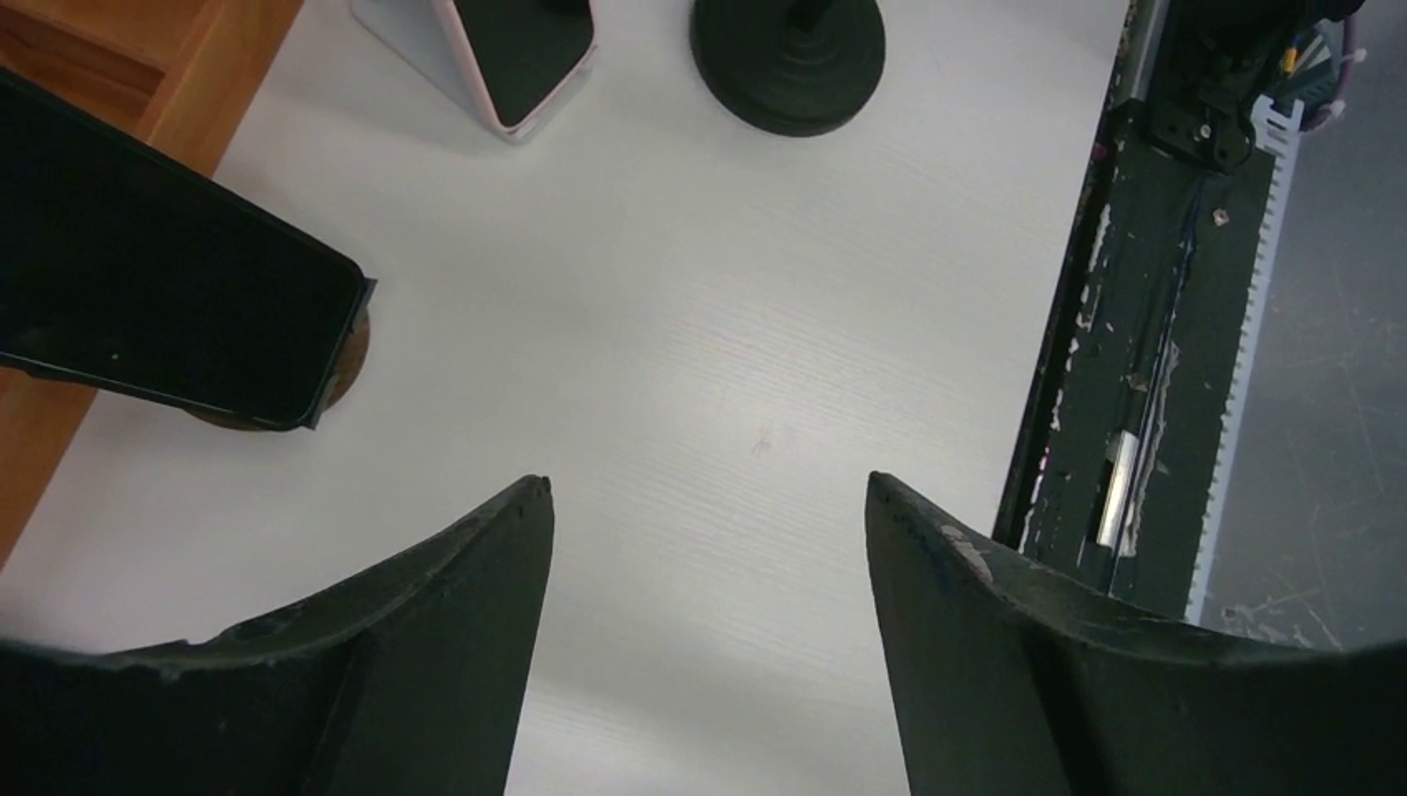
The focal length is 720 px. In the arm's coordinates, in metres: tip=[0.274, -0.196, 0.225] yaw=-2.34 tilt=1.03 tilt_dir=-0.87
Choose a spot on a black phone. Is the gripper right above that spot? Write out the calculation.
Black phone: pixel (178, 302)
Spot straight below the gripper: (635, 494)
Error right in the picture ≈ -0.160 m
Error up in the picture ≈ 0.063 m
Picture right, in the arm's axes = (cos(yaw), sin(yaw)) = (cos(-2.34), sin(-2.34)) = (-0.696, -0.718)
Picture up, in the arm's axes = (-sin(yaw), cos(yaw)) = (0.718, -0.696)
Move = error right × picture right + error up × picture up = -0.160 × (-0.696, -0.718) + 0.063 × (0.718, -0.696) = (0.157, 0.071) m
New position = tip + move = (0.274, -0.196) + (0.157, 0.071) = (0.431, -0.125) m
Distance to move = √(0.157² + 0.071²) = 0.172 m
Lined up (within 0.02 m)? 0.172 ≥ 0.02, so no
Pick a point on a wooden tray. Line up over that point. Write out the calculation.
Wooden tray: pixel (178, 75)
Spot straight below the gripper: (635, 494)
Error right in the picture ≈ -0.193 m
Error up in the picture ≈ 0.171 m
Picture right, in the arm's axes = (cos(yaw), sin(yaw)) = (cos(-2.34), sin(-2.34)) = (-0.696, -0.718)
Picture up, in the arm's axes = (-sin(yaw), cos(yaw)) = (0.718, -0.696)
Move = error right × picture right + error up × picture up = -0.193 × (-0.696, -0.718) + 0.171 × (0.718, -0.696) = (0.257, 0.020) m
New position = tip + move = (0.274, -0.196) + (0.257, 0.020) = (0.531, -0.176) m
Distance to move = √(0.257² + 0.020²) = 0.258 m
Lined up already (within 0.02 m)? 0.258 ≥ 0.02, so no
